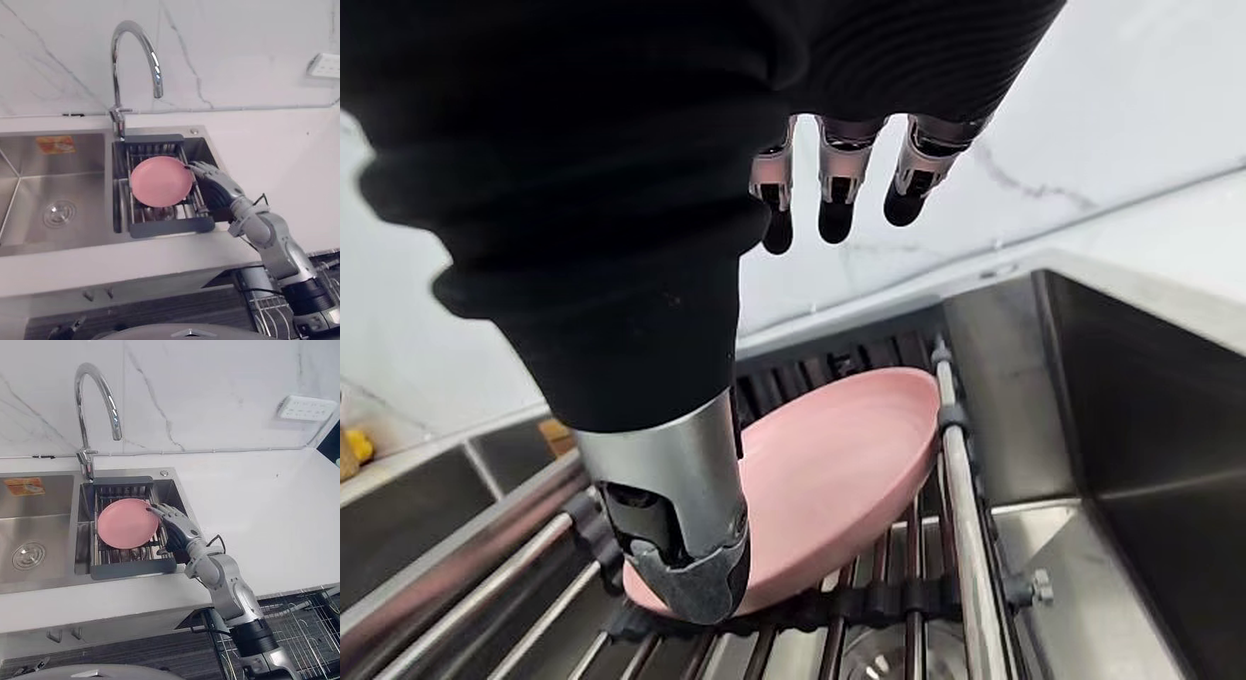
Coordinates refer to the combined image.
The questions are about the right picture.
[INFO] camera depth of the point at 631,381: 6.3 centimetres
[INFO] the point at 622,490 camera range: 7.8 centimetres
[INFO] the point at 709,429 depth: 7.6 centimetres
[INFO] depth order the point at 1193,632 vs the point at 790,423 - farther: the point at 790,423
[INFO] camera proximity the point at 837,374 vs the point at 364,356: the point at 837,374
